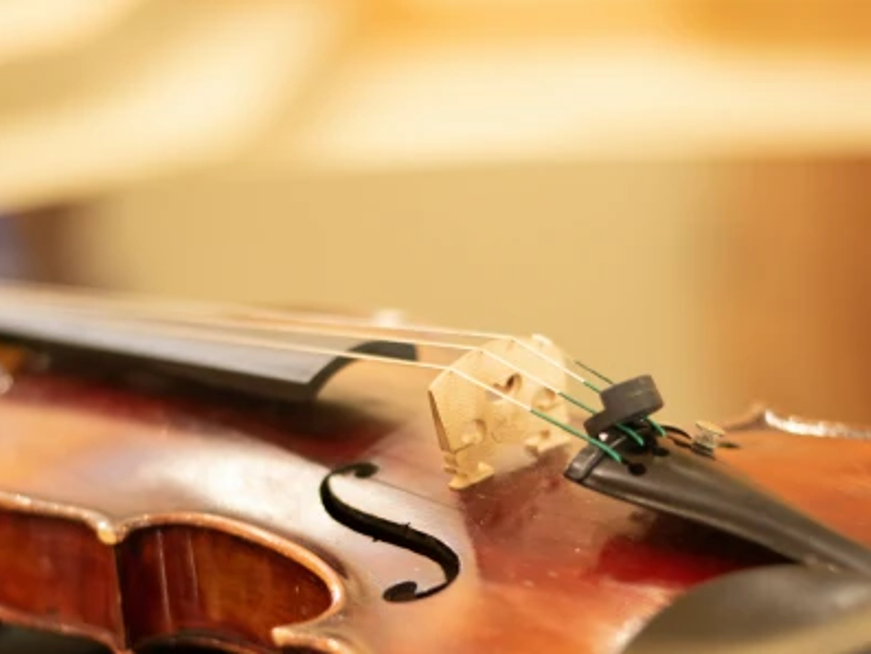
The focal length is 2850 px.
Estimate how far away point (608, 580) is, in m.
0.638
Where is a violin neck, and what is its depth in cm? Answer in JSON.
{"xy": [99, 334], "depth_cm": 83.3}
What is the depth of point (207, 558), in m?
0.716
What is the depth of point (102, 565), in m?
0.731
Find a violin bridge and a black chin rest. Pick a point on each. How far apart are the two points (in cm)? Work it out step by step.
Violin bridge: at (499, 407), depth ~ 70.3 cm
Black chin rest: at (841, 633), depth ~ 57.6 cm
Offset across the image ~ 8.5 cm
Depth offset = 70.3 - 57.6 = 12.7 cm
Total distance = sqrt(offset across the image**2 + depth offset**2) = sqrt(8.5**2 + 12.7**2) = 15.3 cm
